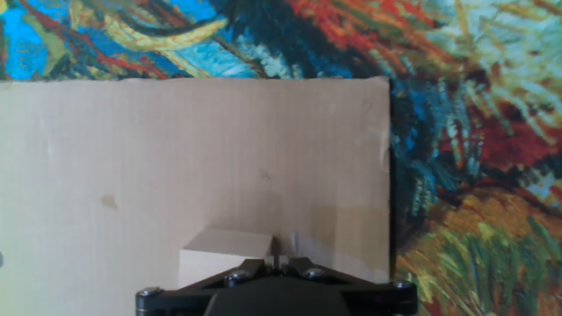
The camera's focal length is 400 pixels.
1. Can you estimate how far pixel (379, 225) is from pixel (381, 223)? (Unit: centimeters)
roughly 0.2 cm
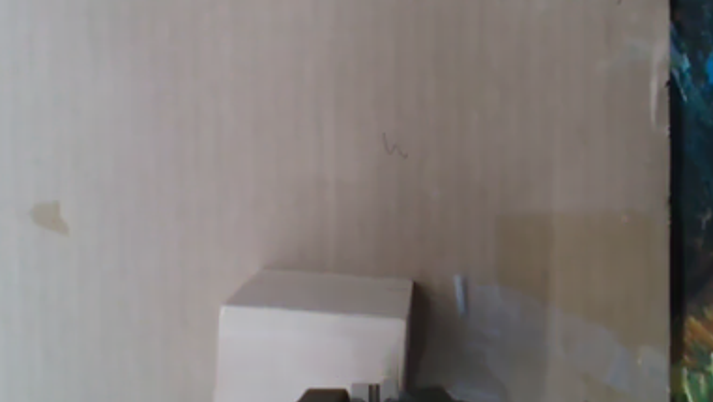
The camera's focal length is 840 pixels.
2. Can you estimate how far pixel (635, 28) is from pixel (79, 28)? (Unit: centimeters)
roughly 21.0 cm
